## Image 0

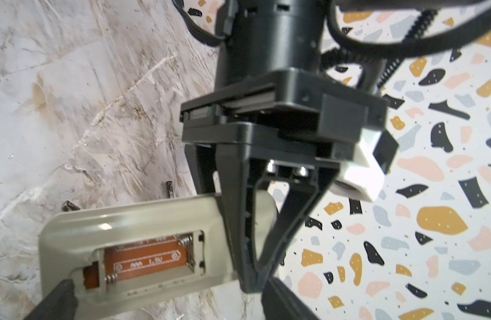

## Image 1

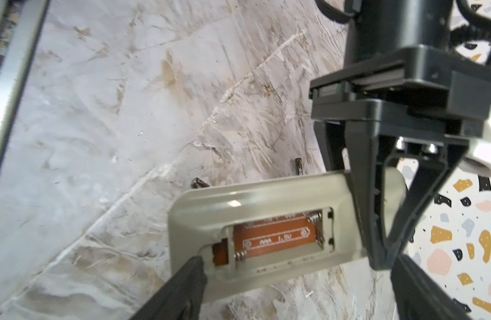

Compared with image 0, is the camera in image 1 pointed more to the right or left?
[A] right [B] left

B

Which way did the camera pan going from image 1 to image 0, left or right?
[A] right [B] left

A

